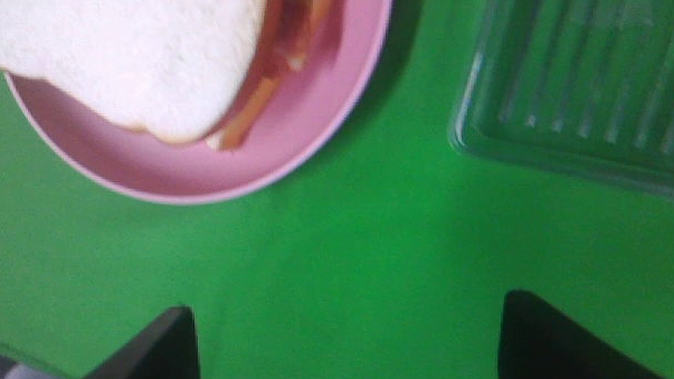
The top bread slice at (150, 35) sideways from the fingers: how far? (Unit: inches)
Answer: That's 3.1 inches to the left.
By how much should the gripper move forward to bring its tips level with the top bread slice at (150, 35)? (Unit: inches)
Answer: 6.2 inches along the approach axis.
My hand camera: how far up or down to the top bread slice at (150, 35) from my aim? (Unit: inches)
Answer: Jog 1.9 inches up.
